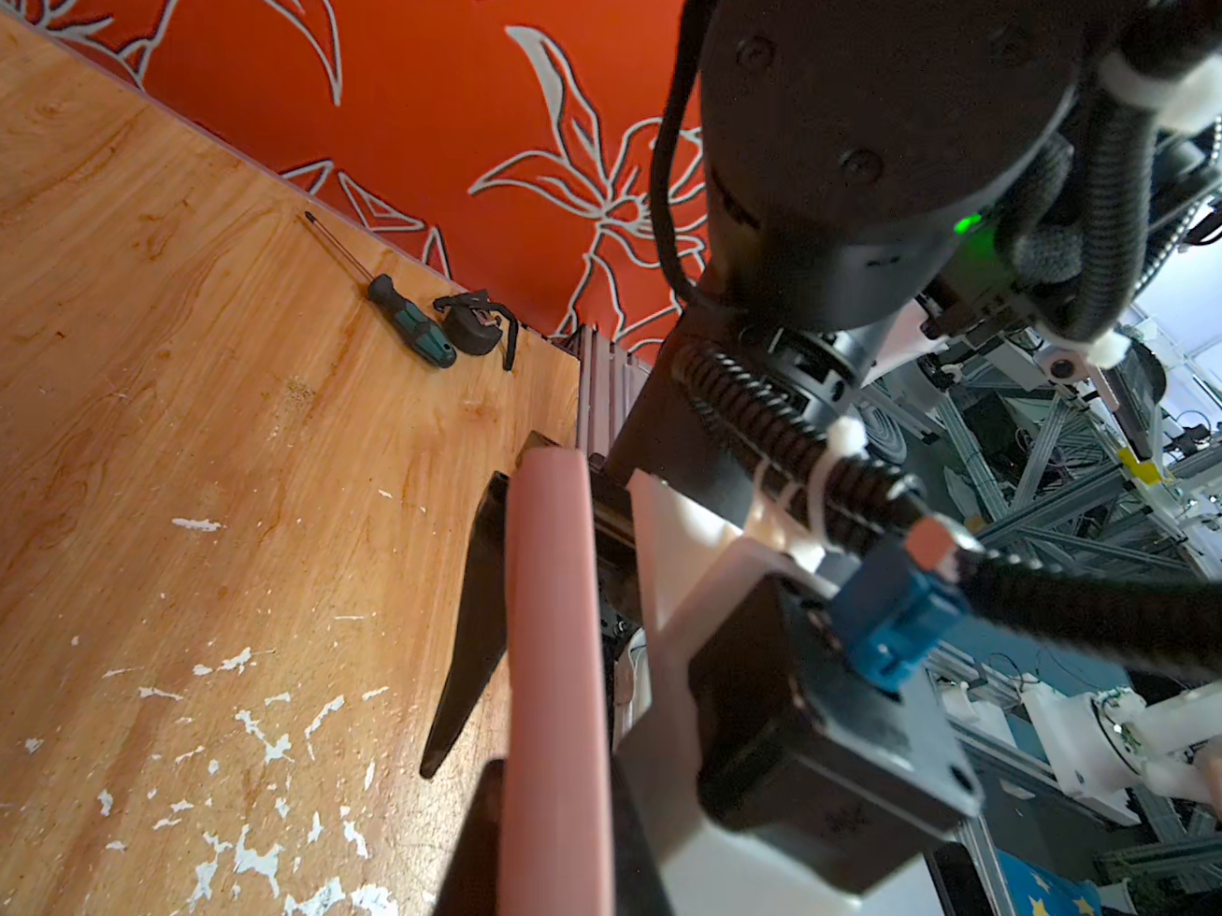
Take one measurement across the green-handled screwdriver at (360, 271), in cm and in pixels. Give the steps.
Real span ~ 21.5 cm
Endpoints: (304, 215), (452, 363)
Span in pixels = sqrt((452 - 304)**2 + (363 - 215)**2) = 209 px
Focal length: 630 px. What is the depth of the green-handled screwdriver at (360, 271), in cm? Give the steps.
Distance from the camera = focal length * real span / span in pixels = 630 * 21.5 / 209 = 64.8 cm
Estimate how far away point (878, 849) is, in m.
0.09
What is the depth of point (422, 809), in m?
0.40
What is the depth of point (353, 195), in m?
0.75
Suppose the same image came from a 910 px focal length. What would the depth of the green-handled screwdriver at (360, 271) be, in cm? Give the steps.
Distance from the camera = focal length * real span / span in pixels = 910 * 21.5 / 209 = 93.6 cm
